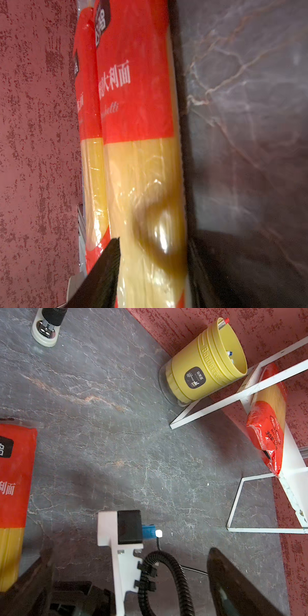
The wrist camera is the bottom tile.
The stapler at (53,311): how do the jaws need to move on all three axes to get there? Report lengths in inches.
3.9in to the left, 5.0in up and 9.8in forward
